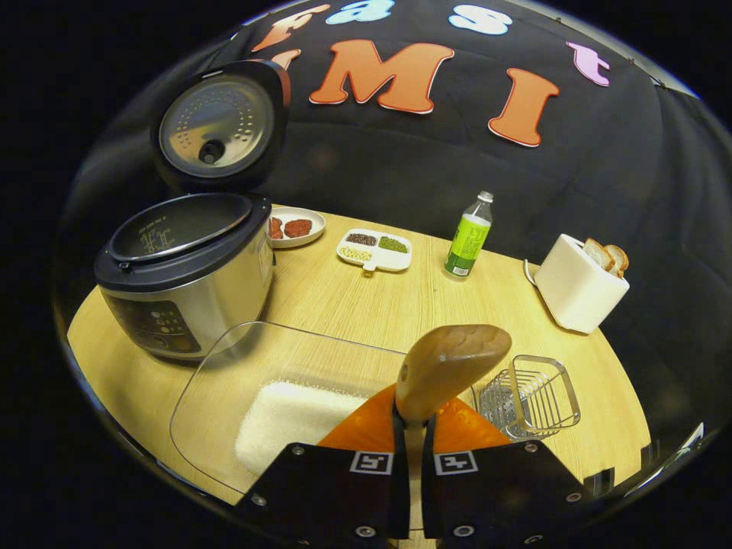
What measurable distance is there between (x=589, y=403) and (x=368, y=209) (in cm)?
73.4

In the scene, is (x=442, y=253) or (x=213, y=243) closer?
(x=213, y=243)

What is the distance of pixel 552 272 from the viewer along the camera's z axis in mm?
422

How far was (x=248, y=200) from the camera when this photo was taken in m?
0.274

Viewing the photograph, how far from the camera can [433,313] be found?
369 mm

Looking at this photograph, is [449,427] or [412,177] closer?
[449,427]

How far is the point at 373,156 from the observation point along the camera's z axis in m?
0.591

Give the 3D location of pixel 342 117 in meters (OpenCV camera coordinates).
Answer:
(-0.088, -0.483, 0.532)

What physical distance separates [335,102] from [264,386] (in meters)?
0.724

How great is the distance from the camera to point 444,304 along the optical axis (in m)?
0.394

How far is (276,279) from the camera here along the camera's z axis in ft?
1.315

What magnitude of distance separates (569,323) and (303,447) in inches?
19.27

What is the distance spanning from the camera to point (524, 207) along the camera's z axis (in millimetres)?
557

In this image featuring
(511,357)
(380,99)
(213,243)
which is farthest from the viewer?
(380,99)

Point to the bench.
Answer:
(394,305)

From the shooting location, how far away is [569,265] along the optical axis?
1.178ft

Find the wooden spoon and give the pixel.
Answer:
[451,370]

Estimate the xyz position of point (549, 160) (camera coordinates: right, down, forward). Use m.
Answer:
(0.478, -0.368, 0.453)

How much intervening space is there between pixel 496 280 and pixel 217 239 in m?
0.525
